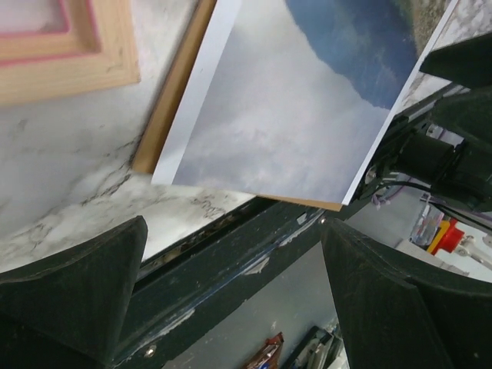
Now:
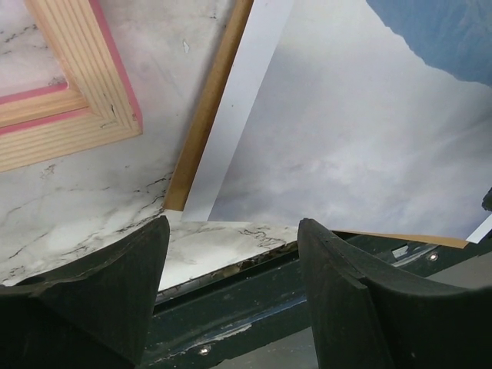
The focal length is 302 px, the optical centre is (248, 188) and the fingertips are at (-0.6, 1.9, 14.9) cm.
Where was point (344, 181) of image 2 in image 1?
[270, 149]
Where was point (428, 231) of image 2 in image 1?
[320, 197]
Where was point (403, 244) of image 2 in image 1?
[304, 211]
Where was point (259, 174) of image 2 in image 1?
[213, 139]
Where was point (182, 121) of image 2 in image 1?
[155, 85]
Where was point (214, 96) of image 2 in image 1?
[186, 62]
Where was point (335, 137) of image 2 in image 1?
[265, 109]
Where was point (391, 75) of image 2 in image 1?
[299, 63]
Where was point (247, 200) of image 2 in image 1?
[203, 164]
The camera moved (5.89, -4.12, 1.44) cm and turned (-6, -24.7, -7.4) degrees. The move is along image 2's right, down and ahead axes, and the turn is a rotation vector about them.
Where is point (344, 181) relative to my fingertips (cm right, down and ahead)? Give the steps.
In image 1: (270, 149)
Lens distortion: small
Corrected for the turn = (270, 149) rotated by (6, 24.7, 7.4) degrees = (425, 121)
Shift in x = 425 − 344 = 81 px
Pixels from centre = 425 − 248 = 177 px
Depth = (focal length × move right − pixels from centre × move ahead) / shift = (302 × 5.89 − 177 × 1.44) / 81 = (1778.78 − 254.88) / 81 = 1523.9 / 81 = 18.8 cm
Right of the camera = (x − centre x) × depth / focal length = (344 − 248) × 18.8 / 302 = 6.0 cm
Down from the camera = (y − centre y) × depth / focal length = (181 − 188) × 18.8 / 302 = -0.4 cm
From the fingertips = (right, down, depth) − fingertips = (6.0, -0.4, 18.8) − (-0.6, 1.9, 14.9) = (6.6, -2.3, 3.9) cm
If I closed now, would that point be between the fingertips? no
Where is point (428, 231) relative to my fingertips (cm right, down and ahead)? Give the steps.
In image 1: (320, 197)
Lens distortion: small
Corrected for the turn = (320, 197) rotated by (6, 24.7, 7.4) degrees = (485, 185)
Shift in x = 485 − 428 = 57 px
Pixels from centre = 485 − 248 = 237 px
Depth = (focal length × move right − pixels from centre × move ahead) / shift = (302 × 5.89 − 237 × 1.44) / 57 = (1778.78 − 341.28) / 57 = 1437.5 / 57 = 25.2 cm
Right of the camera ≈ 15.2 cm
Down from the camera ≈ 3.7 cm
From the fingertips = (right, down, depth) − fingertips = (15.2, 3.7, 25.2) − (-0.6, 1.9, 14.9) = (15.8, 1.8, 10.3) cm
If I closed now, would that point be between the fingertips? no
